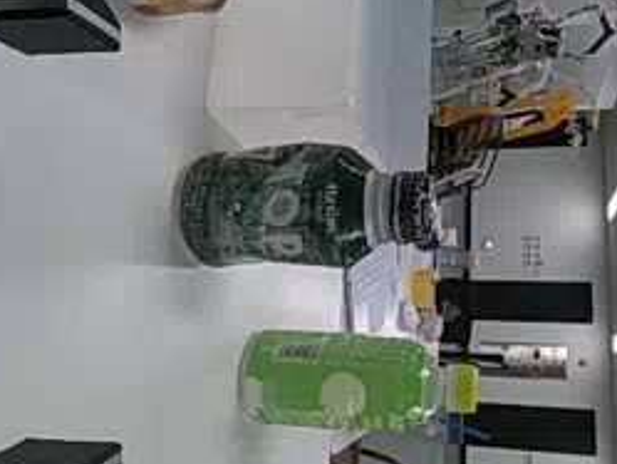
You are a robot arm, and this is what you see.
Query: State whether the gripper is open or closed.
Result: The gripper is open, with its two dark fingers spread apart.
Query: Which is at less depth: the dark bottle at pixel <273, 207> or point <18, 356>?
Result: point <18, 356>
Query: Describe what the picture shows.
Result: In a sideways view, a dark bottle and a green bottle with a yellow-green cap stand on a white table, with a white box, papers and robotic equipment behind them.
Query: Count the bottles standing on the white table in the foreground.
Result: There are two bottles.
